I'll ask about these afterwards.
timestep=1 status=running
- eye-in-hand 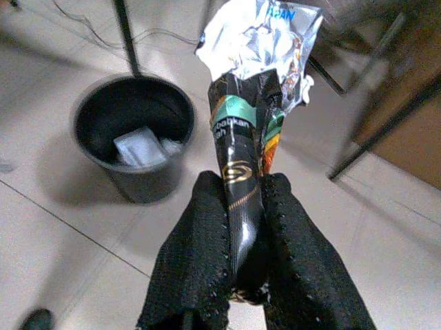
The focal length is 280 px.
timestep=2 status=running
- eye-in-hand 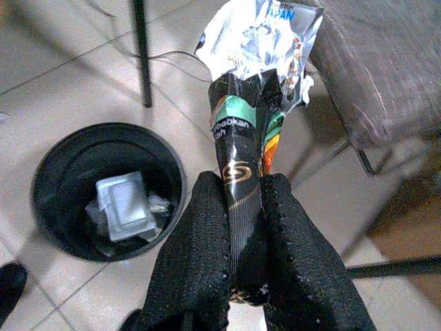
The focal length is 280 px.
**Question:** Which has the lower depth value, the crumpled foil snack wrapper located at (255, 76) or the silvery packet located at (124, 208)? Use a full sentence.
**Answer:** Checking the crumpled foil snack wrapper located at (255, 76) against the silvery packet located at (124, 208), the one with less depth is the crumpled foil snack wrapper.

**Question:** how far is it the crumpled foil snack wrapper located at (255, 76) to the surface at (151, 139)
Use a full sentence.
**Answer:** The distance separating the crumpled foil snack wrapper located at (255, 76) and the surface at (151, 139) is roughly 44.6 centimeters.

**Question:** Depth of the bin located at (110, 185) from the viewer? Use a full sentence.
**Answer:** The camera is separated from the bin located at (110, 185) by 64.0 centimeters.

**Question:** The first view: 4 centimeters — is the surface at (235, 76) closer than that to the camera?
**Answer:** No

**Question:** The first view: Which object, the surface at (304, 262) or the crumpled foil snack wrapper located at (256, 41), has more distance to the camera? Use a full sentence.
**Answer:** Between the surface at (304, 262) and the crumpled foil snack wrapper located at (256, 41), the object deeper in the scene is the crumpled foil snack wrapper located at (256, 41).

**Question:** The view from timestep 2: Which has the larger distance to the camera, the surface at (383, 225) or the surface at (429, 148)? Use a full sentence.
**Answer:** Of the pair the surface at (383, 225) and the surface at (429, 148), the one farther out is the surface at (429, 148).

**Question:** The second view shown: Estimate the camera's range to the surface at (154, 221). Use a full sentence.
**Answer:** Along the camera's viewing axis, the surface at (154, 221) is 63.9 centimeters out.

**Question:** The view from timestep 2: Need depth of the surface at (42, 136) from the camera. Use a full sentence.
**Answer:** The camera is separated from the surface at (42, 136) by 74.0 centimeters.

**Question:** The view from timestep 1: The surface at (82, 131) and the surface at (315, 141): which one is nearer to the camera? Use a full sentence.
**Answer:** Weighing the surface at (82, 131) against the surface at (315, 141) for camera distance, the nearer is the surface at (82, 131).

